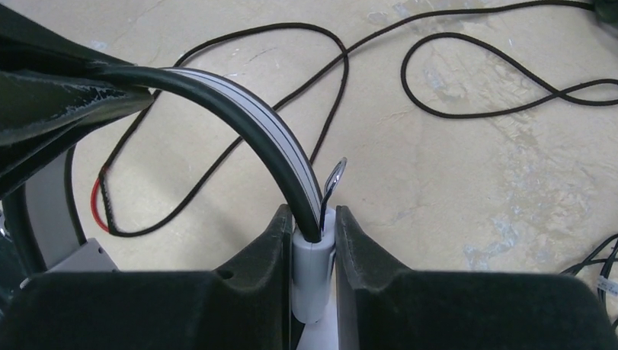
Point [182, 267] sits 31.5 centimetres from the camera.
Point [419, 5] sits 31.6 centimetres from the camera.
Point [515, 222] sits 30.1 centimetres from the camera.
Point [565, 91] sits 29.9 centimetres from the camera.
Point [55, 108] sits 9.8 centimetres from the camera.
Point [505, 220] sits 30.1 centimetres from the camera.
